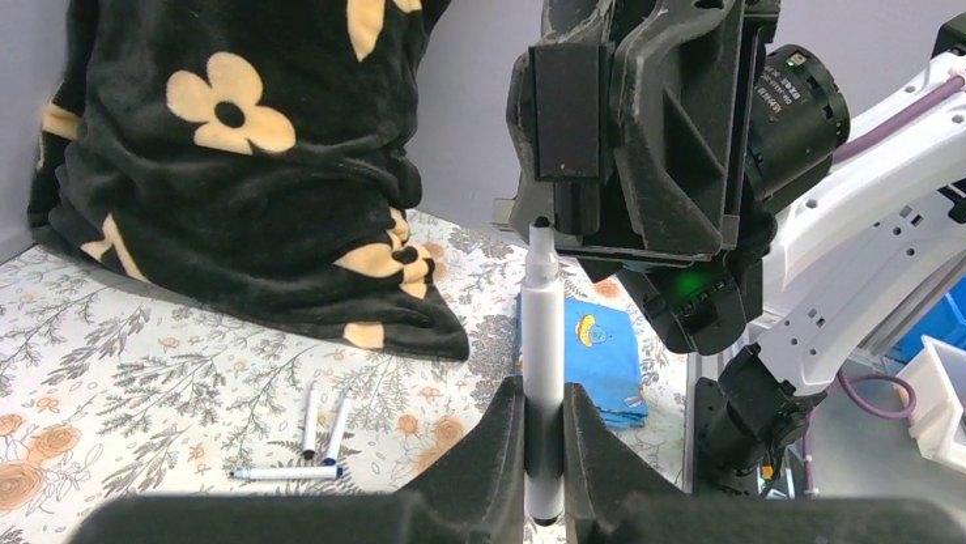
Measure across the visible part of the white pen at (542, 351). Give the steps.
Actual span ≈ 6.8 cm
Edges: (542, 217), (542, 523)
Span in pixels = 523 - 217 = 306 px
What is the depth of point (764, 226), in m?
0.286
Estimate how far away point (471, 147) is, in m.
0.753
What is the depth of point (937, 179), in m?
0.328
